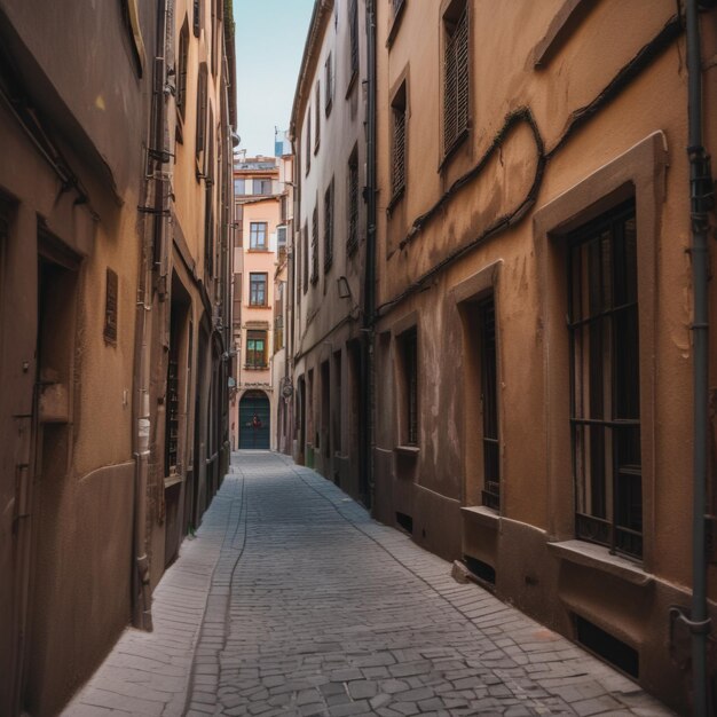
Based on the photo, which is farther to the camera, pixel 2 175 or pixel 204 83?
pixel 204 83

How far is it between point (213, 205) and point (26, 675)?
1059 cm

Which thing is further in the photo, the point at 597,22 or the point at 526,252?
the point at 526,252

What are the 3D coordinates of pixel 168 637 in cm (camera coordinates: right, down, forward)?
(-124, 183, 549)

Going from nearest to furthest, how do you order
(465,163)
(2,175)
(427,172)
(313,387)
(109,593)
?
(2,175) → (109,593) → (465,163) → (427,172) → (313,387)

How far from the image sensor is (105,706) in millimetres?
4074

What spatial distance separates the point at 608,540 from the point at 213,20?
11.3m

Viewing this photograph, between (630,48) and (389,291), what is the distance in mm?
7025

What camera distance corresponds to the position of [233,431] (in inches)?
1772

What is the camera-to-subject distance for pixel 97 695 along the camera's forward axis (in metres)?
4.20

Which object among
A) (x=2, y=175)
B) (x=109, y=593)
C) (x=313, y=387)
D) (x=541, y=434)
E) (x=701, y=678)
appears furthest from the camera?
(x=313, y=387)

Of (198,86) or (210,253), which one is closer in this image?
(198,86)

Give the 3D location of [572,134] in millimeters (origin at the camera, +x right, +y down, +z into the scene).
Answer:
(1369, -1435, 5367)

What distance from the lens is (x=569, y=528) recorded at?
548 cm

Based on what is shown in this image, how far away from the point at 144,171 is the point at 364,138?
7.98m

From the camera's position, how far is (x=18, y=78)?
3076 millimetres

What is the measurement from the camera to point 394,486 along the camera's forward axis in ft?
35.5

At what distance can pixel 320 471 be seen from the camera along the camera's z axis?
65.6ft

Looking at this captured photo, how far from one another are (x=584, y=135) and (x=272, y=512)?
8.96 m

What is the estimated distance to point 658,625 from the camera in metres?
4.11

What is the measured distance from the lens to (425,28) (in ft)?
32.1

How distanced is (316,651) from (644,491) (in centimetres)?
231

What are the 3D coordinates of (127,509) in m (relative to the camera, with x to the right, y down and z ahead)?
(-1.50, 0.98, 5.45)
